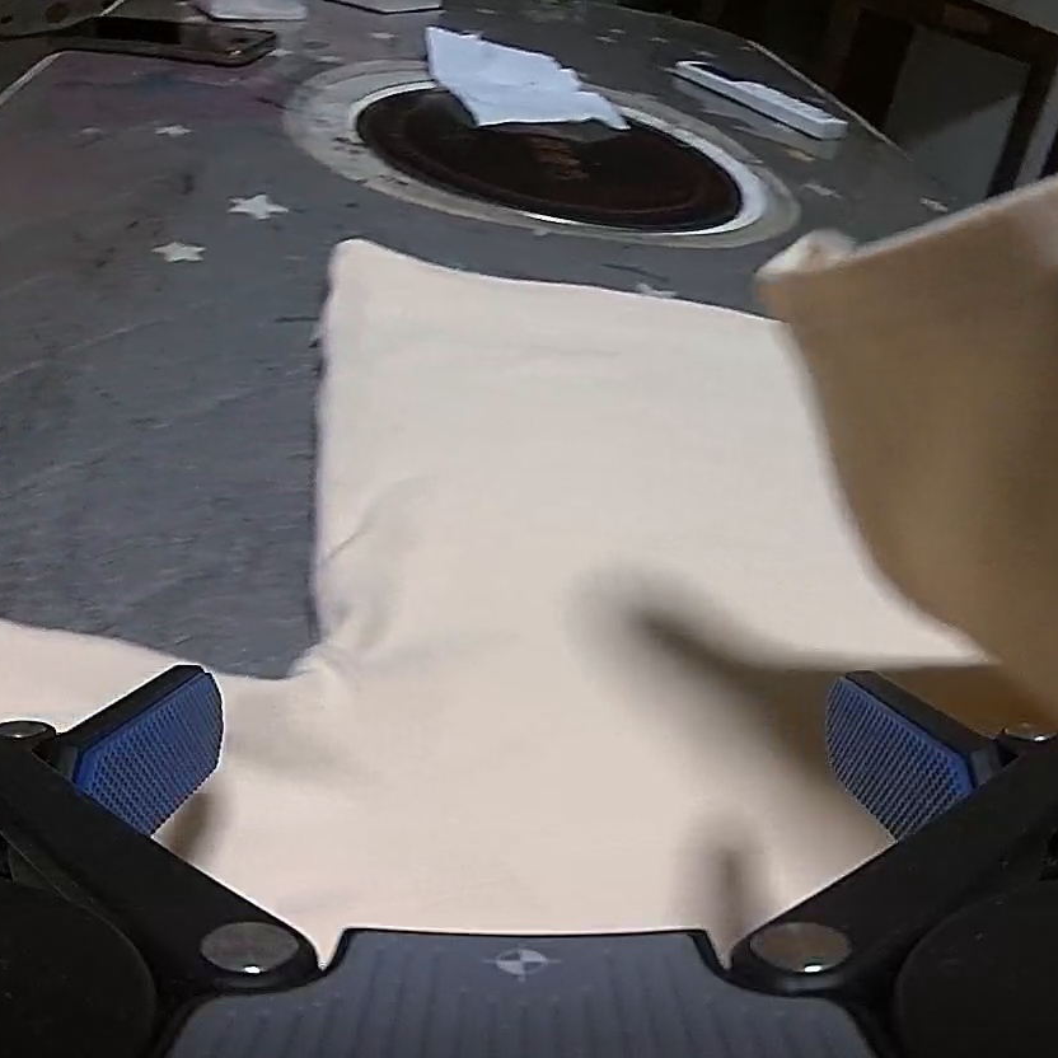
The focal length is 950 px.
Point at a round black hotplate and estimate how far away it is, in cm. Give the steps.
Location: (560, 164)
Edges: (356, 130), (741, 197)
Span in the image = √((741 - 356)² + (197 - 130)²) = 391 px
True span ≈ 23.5 cm
Distance from the camera = focal length · true span / span in the image = 950 · 23.5 / 391 = 57.1 cm
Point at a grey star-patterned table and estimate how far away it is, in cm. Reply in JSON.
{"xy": [51, 317], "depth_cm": 30.7}
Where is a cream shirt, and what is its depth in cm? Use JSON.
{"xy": [560, 469], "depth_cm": 28.0}
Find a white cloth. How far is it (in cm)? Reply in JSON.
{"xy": [522, 82], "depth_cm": 65.2}
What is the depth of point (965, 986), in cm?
5.2
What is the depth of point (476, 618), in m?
0.223
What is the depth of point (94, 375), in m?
0.285
